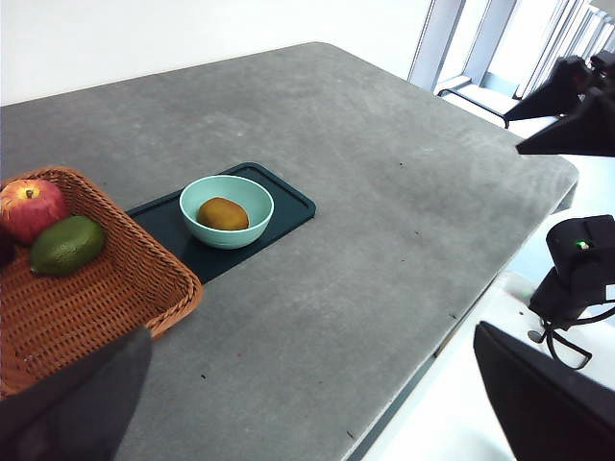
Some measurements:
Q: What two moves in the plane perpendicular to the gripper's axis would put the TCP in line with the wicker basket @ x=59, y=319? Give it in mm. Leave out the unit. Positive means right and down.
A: [-267, 175]
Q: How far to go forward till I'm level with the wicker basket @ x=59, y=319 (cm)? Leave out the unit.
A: 29.0
